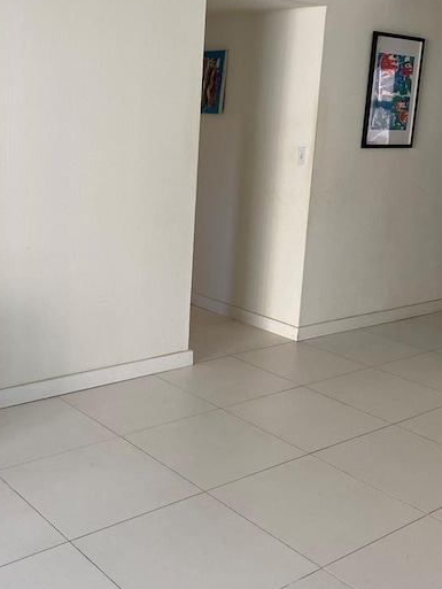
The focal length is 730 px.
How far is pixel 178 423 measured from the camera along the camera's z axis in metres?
3.55

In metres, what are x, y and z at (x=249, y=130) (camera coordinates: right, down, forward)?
(0.20, -1.14, 5.10)

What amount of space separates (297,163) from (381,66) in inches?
35.1

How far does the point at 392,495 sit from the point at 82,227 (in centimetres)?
193

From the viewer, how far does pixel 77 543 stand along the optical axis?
2.51 metres

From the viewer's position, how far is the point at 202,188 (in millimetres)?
5538

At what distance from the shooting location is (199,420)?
3.59 m

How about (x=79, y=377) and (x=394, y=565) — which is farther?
(x=79, y=377)

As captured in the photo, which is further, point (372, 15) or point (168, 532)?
point (372, 15)

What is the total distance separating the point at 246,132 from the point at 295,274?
3.51 ft

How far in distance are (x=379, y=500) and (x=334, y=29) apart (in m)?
2.97

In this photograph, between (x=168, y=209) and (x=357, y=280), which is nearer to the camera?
(x=168, y=209)

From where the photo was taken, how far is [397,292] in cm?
561

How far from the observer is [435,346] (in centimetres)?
505

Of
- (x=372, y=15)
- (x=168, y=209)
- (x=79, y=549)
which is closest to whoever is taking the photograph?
(x=79, y=549)

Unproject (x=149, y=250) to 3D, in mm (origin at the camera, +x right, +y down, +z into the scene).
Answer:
(-392, -240, 4013)

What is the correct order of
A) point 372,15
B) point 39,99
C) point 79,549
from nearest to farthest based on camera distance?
point 79,549
point 39,99
point 372,15

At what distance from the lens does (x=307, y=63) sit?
467 centimetres

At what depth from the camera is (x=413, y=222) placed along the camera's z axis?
551cm

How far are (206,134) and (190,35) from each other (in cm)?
156

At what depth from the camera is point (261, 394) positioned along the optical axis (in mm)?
3983

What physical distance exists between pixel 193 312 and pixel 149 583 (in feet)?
11.1

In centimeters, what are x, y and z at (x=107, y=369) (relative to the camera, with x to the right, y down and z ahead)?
(-62, 41, 399)
